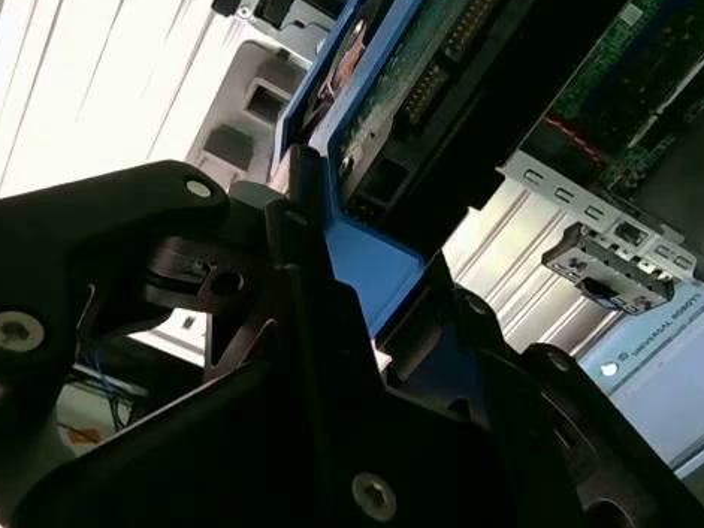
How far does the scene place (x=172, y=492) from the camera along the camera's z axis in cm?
6.3

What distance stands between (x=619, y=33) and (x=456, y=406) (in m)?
0.422

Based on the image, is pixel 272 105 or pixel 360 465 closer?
pixel 360 465

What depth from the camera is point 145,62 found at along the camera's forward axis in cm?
44.4

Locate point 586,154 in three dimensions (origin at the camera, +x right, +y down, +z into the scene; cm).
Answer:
(12.7, -6.0, 32.9)

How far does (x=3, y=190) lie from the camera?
0.493 m

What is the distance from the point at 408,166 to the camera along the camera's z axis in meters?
0.133

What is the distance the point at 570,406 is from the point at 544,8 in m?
0.076

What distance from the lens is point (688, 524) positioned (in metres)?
0.097

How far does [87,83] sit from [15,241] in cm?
43.0

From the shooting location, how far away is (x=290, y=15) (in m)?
0.274

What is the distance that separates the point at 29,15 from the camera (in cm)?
42.1

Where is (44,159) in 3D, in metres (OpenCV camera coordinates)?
(-0.260, -0.089, 0.480)

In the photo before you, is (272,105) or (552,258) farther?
(272,105)

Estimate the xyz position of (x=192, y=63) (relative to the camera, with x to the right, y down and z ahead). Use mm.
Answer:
(-124, -155, 447)

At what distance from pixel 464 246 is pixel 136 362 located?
3.666ft

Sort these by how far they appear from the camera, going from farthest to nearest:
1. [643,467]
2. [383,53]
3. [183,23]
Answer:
[183,23]
[383,53]
[643,467]

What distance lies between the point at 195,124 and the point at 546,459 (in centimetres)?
43.8

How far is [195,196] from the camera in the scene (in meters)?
0.106

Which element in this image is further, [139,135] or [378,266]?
[139,135]

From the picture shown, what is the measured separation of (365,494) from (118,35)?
0.452 meters

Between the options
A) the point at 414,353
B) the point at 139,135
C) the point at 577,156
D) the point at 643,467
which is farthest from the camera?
the point at 139,135

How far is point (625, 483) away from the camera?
104 mm
